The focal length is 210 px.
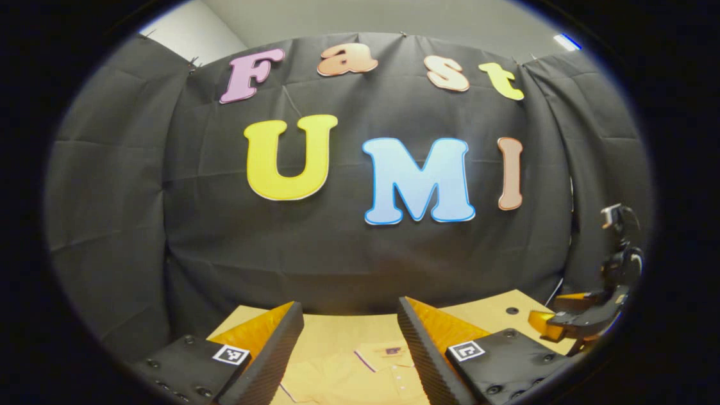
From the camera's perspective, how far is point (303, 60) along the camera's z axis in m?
0.778

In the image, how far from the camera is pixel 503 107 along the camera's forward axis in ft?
2.164

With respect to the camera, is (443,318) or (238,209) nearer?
(443,318)

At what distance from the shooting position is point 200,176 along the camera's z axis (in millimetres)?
715

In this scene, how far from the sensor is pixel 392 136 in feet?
2.336

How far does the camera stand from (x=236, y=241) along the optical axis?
679 mm

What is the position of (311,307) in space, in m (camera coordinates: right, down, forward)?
(-0.174, 0.445, 0.655)

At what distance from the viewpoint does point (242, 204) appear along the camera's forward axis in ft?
2.304

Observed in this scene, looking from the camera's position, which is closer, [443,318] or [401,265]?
[443,318]

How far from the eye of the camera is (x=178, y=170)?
0.722m

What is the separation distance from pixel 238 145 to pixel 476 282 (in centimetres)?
115.3

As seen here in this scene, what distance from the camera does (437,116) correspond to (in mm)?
706

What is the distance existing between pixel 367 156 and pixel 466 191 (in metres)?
0.381

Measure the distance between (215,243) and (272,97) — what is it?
0.767 m

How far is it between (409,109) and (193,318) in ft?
4.937

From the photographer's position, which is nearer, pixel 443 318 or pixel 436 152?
pixel 443 318

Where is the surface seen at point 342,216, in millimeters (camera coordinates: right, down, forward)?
(-61, 53, 690)

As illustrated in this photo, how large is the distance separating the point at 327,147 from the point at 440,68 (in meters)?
0.710

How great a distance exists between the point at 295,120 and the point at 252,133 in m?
0.197

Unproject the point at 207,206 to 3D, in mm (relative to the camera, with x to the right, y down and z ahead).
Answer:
(-644, 14, 696)

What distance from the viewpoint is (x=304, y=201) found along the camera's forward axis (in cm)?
70.3
